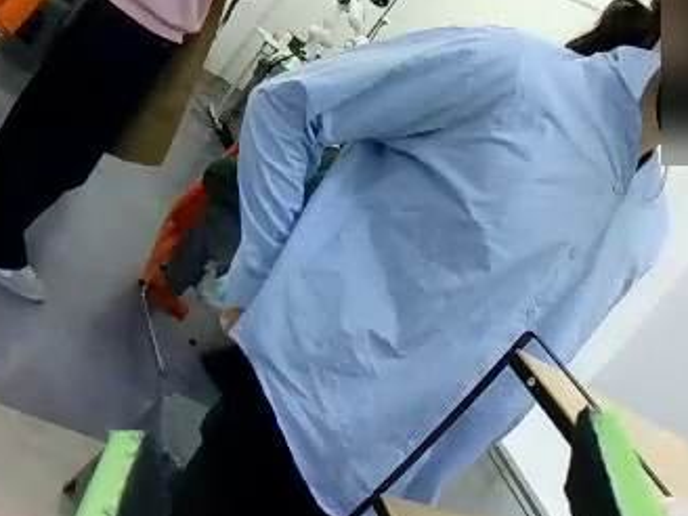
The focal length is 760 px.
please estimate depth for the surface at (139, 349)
2.531 m.
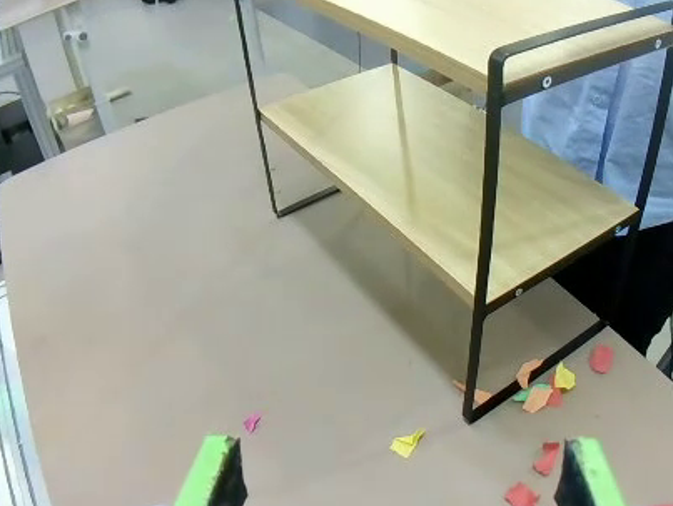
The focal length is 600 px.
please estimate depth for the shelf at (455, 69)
0.357 m.
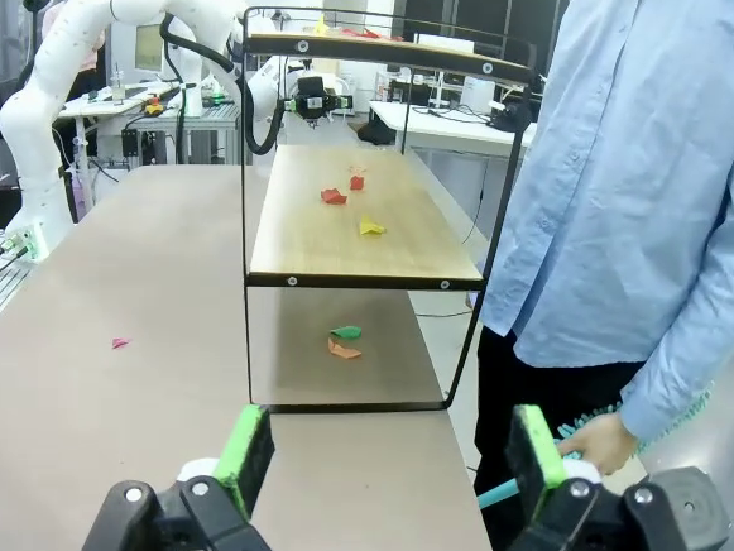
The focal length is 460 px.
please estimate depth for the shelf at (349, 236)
0.431 m.
